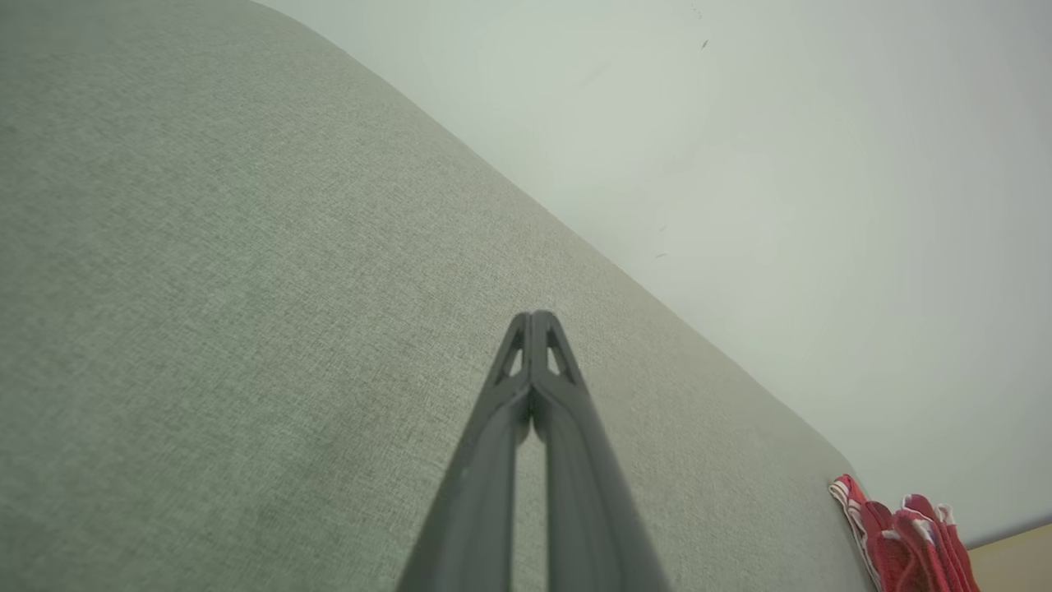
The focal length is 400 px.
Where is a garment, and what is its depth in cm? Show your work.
Location: (904, 534)
Edge pixels: (863, 556), (952, 514)
Size in pixels = sqrt((952 - 863)^2 + (556 - 514)^2) = 98 px
True size ≈ 9.2 cm
Distance = focal length * true size / size in pixels = 400 * 9.2 / 98 = 37.6 cm
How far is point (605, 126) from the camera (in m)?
0.56
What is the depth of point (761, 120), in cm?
53.5
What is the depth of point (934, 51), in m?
0.46
